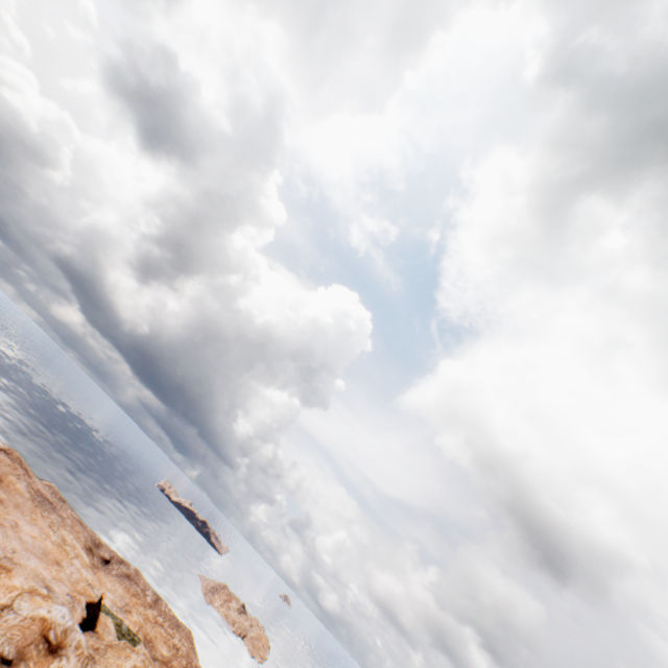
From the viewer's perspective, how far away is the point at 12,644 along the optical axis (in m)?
16.6

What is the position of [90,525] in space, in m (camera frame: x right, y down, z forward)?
(-47.57, 37.38, 65.19)

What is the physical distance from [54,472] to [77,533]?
5065 centimetres

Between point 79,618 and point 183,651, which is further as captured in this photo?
point 183,651

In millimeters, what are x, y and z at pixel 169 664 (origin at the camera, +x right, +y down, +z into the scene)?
(-17688, 35544, 35938)

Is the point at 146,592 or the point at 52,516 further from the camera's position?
the point at 146,592

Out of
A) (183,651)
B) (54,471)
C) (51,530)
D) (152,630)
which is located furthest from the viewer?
(54,471)

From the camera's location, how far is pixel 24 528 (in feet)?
82.4

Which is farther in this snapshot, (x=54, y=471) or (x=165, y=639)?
(x=54, y=471)

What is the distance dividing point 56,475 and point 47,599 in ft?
210

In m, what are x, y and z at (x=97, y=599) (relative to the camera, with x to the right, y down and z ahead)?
(-19.38, 21.77, 27.38)

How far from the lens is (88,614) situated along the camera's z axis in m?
26.5

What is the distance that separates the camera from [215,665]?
6359cm

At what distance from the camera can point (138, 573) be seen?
41.8 meters

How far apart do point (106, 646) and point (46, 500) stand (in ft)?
50.1

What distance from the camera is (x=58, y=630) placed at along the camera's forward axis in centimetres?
1900

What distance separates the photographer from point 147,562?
75.3 metres

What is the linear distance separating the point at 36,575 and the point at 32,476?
11.7 meters

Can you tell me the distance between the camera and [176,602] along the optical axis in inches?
2810

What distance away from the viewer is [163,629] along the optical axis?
39000mm

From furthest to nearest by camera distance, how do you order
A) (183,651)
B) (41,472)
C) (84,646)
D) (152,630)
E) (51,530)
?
(41,472) > (183,651) > (152,630) > (51,530) > (84,646)

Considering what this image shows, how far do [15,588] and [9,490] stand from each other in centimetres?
934

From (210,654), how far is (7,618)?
2646 inches
